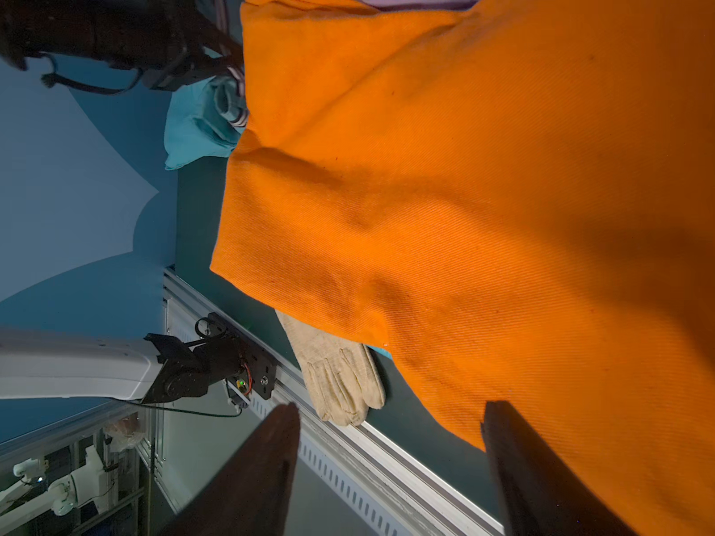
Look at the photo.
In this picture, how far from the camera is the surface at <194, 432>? Approximately 73.3 centimetres
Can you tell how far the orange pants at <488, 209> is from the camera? Approximately 15.6 centimetres
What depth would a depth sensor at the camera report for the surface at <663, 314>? Approximately 12.1 centimetres
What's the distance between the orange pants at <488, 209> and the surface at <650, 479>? Approximately 13.7 centimetres
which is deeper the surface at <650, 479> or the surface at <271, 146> The surface at <271, 146>
